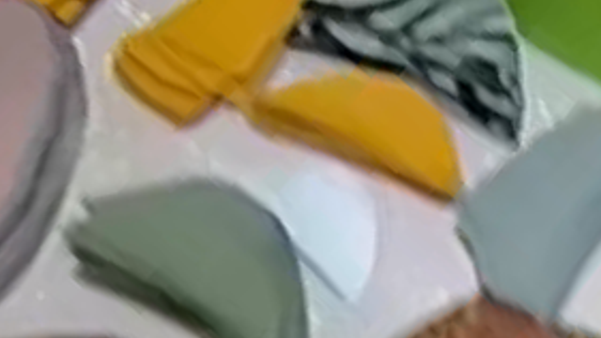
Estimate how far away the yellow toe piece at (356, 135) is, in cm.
69.4
